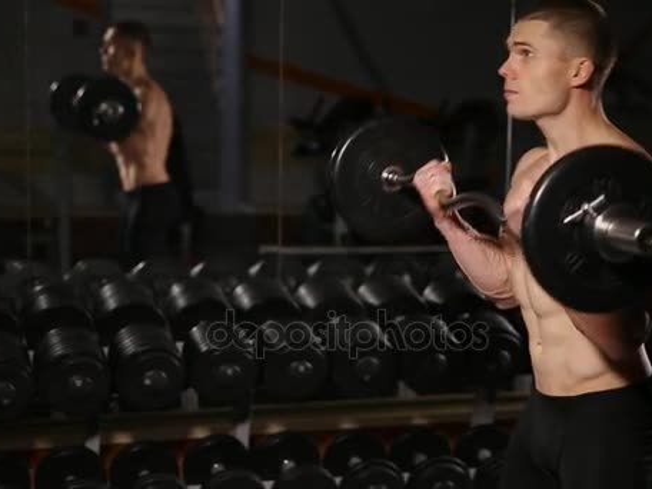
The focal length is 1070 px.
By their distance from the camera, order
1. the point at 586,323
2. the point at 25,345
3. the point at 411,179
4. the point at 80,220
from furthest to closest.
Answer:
the point at 80,220, the point at 25,345, the point at 411,179, the point at 586,323

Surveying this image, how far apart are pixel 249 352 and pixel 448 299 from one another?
80 cm

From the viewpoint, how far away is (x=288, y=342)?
10.4 ft

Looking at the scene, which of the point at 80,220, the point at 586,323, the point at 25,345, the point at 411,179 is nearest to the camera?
the point at 586,323

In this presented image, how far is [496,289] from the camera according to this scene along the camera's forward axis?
2.05 meters

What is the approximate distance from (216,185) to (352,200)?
2.59 m

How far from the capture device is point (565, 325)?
6.15 feet

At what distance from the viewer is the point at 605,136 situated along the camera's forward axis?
187 cm

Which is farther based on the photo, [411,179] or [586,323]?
[411,179]

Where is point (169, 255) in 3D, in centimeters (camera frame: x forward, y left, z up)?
(450, 66, -4)

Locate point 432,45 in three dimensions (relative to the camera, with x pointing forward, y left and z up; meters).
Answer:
(4.97, -0.50, 0.93)

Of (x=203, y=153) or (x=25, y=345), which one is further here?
(x=203, y=153)

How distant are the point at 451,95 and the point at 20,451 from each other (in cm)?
270

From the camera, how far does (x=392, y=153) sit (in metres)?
2.18

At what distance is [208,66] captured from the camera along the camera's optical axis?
15.2 ft

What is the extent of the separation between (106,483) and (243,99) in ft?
7.54

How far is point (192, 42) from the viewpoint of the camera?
4563 mm

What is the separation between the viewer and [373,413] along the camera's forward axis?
3462 mm

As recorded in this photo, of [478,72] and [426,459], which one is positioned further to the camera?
[478,72]

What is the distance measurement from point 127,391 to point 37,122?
5.69 feet

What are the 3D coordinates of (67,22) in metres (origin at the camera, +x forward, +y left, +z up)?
(4.31, 1.03, 0.89)

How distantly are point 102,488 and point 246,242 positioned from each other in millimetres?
2122

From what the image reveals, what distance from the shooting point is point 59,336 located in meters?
2.97
